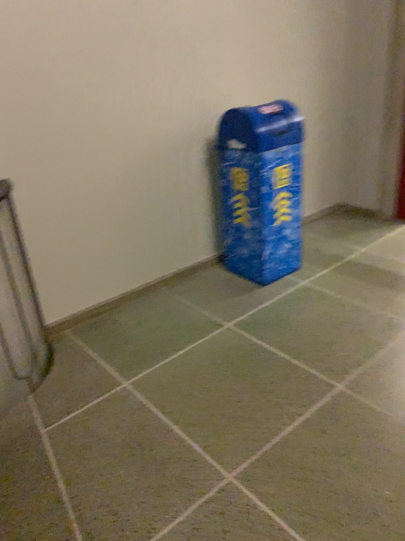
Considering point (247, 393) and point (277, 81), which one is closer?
point (247, 393)

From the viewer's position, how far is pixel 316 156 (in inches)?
144

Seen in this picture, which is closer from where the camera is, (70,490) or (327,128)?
(70,490)

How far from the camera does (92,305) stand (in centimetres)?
277

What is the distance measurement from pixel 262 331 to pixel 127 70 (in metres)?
1.58

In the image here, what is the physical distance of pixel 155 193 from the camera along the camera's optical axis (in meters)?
2.84

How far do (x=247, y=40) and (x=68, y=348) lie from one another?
221 cm

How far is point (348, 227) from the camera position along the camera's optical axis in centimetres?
366

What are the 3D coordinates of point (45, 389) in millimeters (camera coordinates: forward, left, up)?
(2219, 761, -574)

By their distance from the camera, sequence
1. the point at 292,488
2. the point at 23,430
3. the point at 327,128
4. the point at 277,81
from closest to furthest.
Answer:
the point at 292,488
the point at 23,430
the point at 277,81
the point at 327,128

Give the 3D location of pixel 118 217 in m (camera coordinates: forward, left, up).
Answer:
(2.69, 0.50, 0.32)

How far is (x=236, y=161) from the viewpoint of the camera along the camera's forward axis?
2685mm

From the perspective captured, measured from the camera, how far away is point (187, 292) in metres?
2.93

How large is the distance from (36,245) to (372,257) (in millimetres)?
2170

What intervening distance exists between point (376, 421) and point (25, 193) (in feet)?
6.45

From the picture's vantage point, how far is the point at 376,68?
338cm

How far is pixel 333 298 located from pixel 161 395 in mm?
1215

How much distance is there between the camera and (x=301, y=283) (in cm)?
290

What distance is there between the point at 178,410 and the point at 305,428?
0.54m

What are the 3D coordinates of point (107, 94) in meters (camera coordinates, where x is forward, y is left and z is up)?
(2.40, 0.50, 0.93)

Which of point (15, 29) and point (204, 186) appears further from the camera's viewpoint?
point (204, 186)

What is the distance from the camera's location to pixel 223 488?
1.62 meters

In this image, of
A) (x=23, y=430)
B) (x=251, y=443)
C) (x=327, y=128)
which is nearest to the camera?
(x=251, y=443)
